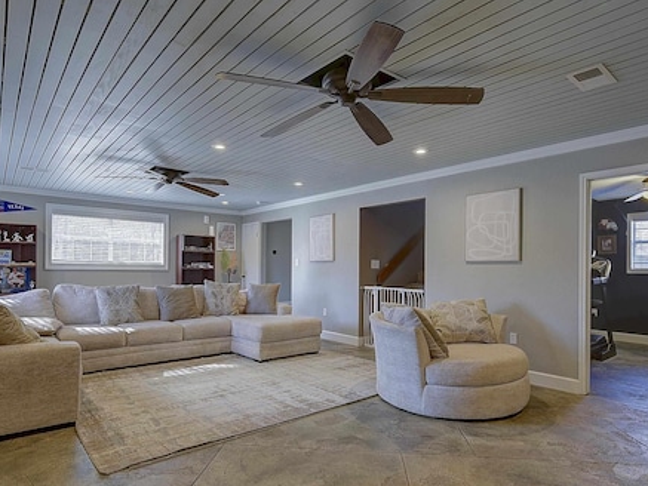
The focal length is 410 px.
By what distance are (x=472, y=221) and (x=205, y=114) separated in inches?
124

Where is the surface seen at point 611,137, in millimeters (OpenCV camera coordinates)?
(2630, -956, 3824)

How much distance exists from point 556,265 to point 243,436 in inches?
134

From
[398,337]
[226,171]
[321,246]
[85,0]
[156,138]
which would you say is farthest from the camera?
[321,246]

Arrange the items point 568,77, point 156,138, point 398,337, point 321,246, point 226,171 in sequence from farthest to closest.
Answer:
point 321,246, point 226,171, point 156,138, point 398,337, point 568,77

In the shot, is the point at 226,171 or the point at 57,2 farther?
the point at 226,171

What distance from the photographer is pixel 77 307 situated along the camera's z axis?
5.09 meters

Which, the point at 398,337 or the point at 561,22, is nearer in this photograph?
the point at 561,22

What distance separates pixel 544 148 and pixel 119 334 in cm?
501

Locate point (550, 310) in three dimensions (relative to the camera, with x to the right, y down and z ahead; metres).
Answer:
(2.30, 0.70, 4.13)

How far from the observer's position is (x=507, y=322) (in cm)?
430

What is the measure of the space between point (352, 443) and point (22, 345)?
238cm

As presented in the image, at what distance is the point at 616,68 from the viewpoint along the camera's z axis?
8.65 ft

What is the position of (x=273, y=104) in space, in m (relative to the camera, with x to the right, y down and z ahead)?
(-0.39, -1.05, 3.20)

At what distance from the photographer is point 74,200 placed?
7045mm

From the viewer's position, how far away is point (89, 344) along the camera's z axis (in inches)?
172

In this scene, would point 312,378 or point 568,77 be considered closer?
point 568,77

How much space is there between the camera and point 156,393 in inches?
144

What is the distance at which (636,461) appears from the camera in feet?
8.13

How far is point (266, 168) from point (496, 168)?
272cm

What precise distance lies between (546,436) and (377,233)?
411 centimetres

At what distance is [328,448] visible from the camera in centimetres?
260

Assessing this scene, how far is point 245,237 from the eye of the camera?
8914mm
